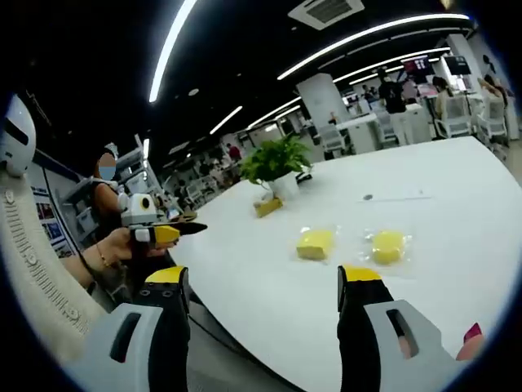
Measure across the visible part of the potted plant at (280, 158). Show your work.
Real size ≈ 28.3 cm
Edge pixels: (267, 183), (292, 136)
Apparent size = √((292 - 267)² + (183 - 136)²) = 53 px
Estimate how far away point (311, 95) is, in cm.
497.8
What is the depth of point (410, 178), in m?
0.487
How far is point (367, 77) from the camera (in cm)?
443.8
